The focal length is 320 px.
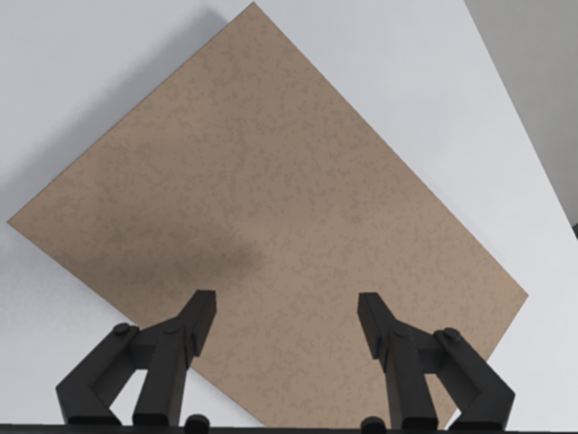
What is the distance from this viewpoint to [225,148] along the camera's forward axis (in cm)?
16.1

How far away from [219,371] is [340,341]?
6.5cm

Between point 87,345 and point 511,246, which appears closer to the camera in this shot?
point 87,345

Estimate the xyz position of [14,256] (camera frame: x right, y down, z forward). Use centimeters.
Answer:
(-14.3, 2.1, 16.5)

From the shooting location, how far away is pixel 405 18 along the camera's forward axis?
23.0cm

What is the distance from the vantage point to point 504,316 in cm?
20.1

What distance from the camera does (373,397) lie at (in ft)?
0.577

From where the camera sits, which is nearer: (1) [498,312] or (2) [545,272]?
(1) [498,312]

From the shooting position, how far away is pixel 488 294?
19.8 centimetres

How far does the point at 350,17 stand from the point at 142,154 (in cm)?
17.1

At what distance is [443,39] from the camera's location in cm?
23.8

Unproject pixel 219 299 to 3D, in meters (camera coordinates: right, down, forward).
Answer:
(-0.035, 0.041, 0.157)

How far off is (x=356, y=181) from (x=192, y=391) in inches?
6.07

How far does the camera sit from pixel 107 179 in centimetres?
14.7

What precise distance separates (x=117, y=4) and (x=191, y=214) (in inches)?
5.27

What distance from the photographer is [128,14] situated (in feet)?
0.601
